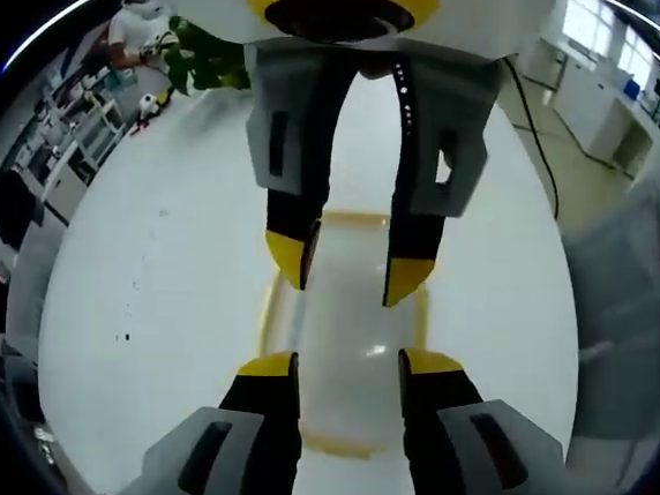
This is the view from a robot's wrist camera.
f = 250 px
range to point [217, 424] = 5.1 cm
point-to-point distance point [545, 350]–point [200, 310] = 39.3 cm
measured depth of point [545, 350] = 17.0 cm
distance from camera to point [478, 239] = 24.4 cm
depth to point [200, 310] = 25.2 cm
